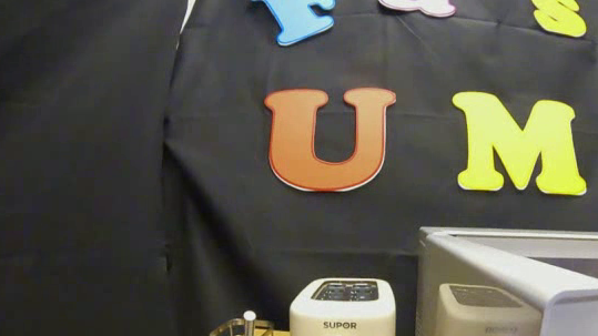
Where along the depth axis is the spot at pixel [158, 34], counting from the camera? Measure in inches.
32.7

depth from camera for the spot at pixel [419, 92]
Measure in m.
0.809

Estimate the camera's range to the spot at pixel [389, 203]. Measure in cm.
74.2

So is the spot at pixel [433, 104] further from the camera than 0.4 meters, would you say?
Yep

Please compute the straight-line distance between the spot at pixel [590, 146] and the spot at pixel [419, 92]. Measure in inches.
18.0

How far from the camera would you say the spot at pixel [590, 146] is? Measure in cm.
67.2

